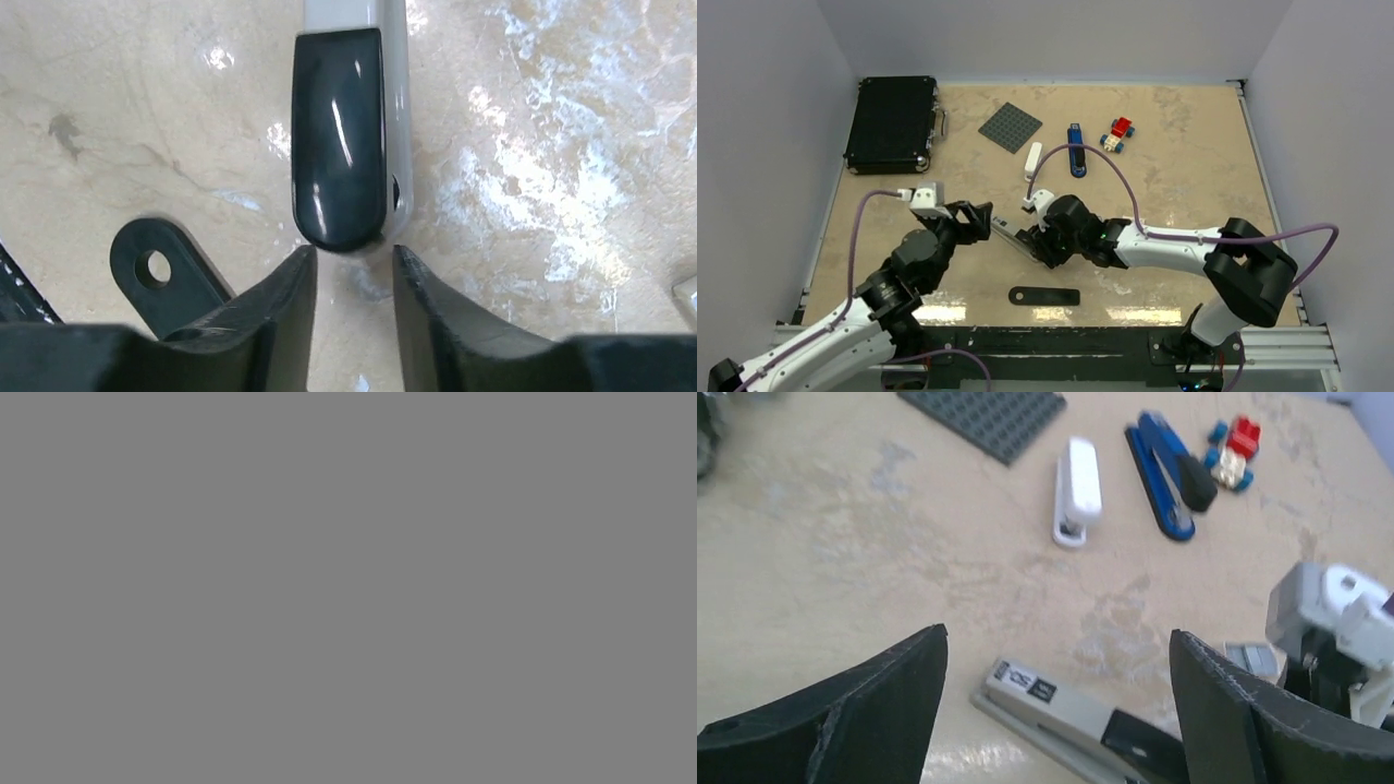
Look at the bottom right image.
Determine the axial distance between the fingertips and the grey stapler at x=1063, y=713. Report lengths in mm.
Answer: 41 millimetres
